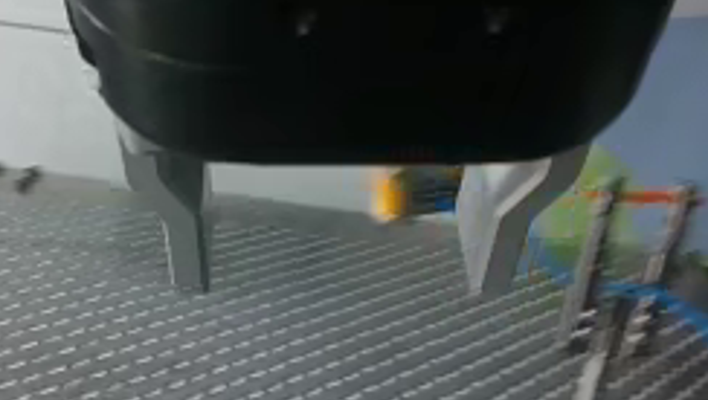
Q1. Please verify whether the lens is less than 20 centimetres from the forked post at column 593, row 288.
1. No
2. Yes
A1. 1

Q2. Please give distance of the spot at pixel column 132, row 201 from the forked post at column 593, row 288.
1. 27.4 centimetres
2. 16.9 centimetres
3. 44.4 centimetres
A2. 3

Q3. What's the camera's distance to the spot at pixel column 398, row 273?
1. 24.8 centimetres
2. 39.1 centimetres
3. 61.7 centimetres
A3. 3

Q4. The spot at pixel column 132, row 201 is how far from the camera?
1. 145.8 centimetres
2. 66.8 centimetres
A4. 2

Q5. Report the point-to-point distance between the spot at pixel column 651, row 328 and the spot at pixel column 625, row 369.
1. 36.2 centimetres
2. 10.5 centimetres
3. 15.9 centimetres
4. 24.0 centimetres
A5. 4

Q6. Please estimate how far the spot at pixel column 169, row 314 lies from the spot at pixel column 680, row 79.
1. 78.2 centimetres
2. 45.1 centimetres
A6. 1

Q7. i need the depth for the spot at pixel column 639, row 375
1. 161.0 centimetres
2. 92.9 centimetres
3. 53.6 centimetres
A7. 3

Q8. Camera distance of the spot at pixel column 651, row 328?
1. 31.2 centimetres
2. 47.4 centimetres
A8. 1

